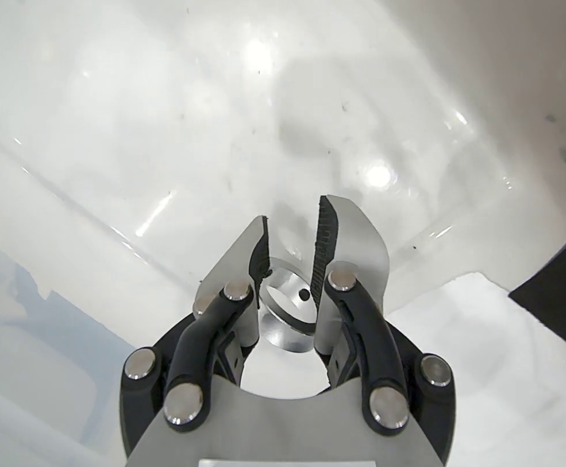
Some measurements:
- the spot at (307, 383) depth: 0.214 m.
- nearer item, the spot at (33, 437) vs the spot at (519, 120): The spot at (519, 120).
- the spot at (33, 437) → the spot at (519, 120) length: 0.420 m.
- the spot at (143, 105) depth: 0.132 m.
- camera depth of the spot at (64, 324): 0.227 m.
